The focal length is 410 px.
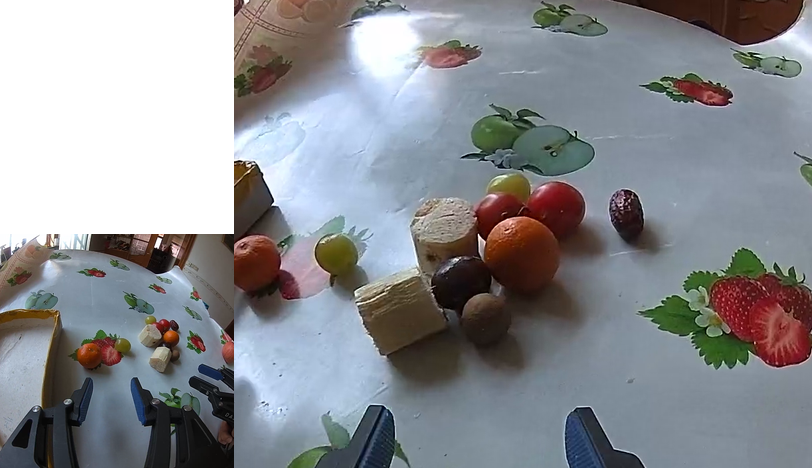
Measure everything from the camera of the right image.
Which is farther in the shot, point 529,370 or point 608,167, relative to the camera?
point 608,167

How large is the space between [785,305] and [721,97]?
0.833ft

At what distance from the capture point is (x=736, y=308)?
0.173 metres

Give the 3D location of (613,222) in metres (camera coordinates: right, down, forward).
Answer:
(0.049, -0.007, 0.219)

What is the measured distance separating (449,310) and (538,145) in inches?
6.11

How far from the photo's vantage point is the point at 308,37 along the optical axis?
0.470 m

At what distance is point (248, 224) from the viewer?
10.20 inches

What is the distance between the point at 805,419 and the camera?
4.90 inches

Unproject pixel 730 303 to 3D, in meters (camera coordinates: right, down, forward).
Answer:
(0.100, 0.029, 0.176)

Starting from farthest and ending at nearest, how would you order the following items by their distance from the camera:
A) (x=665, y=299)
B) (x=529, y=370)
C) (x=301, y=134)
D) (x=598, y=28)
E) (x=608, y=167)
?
(x=598, y=28) > (x=301, y=134) > (x=608, y=167) > (x=665, y=299) > (x=529, y=370)

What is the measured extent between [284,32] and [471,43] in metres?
0.289

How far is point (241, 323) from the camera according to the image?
0.631 ft

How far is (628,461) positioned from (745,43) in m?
2.366

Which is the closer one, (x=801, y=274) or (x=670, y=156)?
(x=801, y=274)

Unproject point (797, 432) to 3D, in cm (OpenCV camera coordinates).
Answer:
(11.3, 7.1, 12.1)

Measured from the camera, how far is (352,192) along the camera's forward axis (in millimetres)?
276

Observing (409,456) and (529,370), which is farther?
(529,370)

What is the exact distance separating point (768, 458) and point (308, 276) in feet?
0.835

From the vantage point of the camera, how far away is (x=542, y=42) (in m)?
0.423

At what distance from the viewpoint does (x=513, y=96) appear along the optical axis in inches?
13.44

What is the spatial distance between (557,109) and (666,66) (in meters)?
0.163

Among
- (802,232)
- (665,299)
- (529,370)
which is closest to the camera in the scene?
(529,370)

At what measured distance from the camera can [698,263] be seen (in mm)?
198
